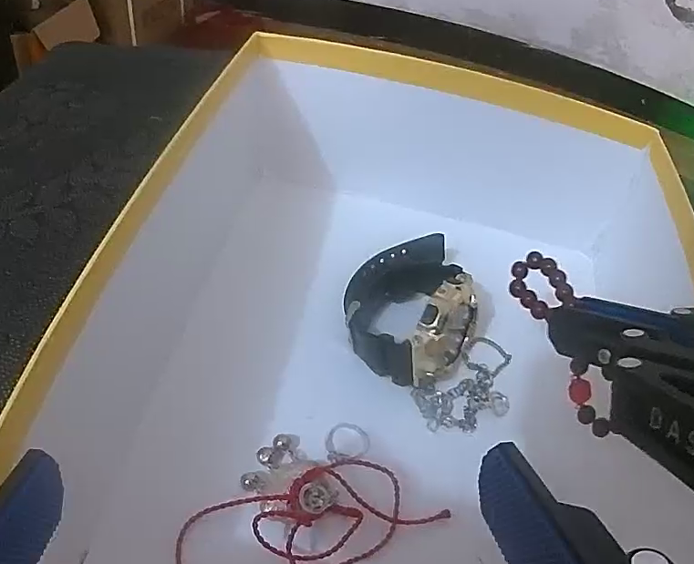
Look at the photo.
Point (x=684, y=142) sits deeper in the scene than point (x=264, y=179), by 44 inches.
Comparing how far point (x=545, y=511) and point (x=652, y=136) are from the camera, the nearer is point (x=545, y=511).
The estimated depth of point (x=55, y=438) from the camera is 6 inches.
Point (x=307, y=141) sits 13 inches from the camera.
Relative to the camera, point (x=598, y=245) sits at a depth of 14 inches.
The 3D distance between point (x=545, y=511) and point (x=598, y=245) comes to 12 inches.
The estimated distance from point (x=307, y=141) to point (x=652, y=136) is 8 inches.
distance from point (x=55, y=438) to point (x=684, y=142) is roughly 71 inches
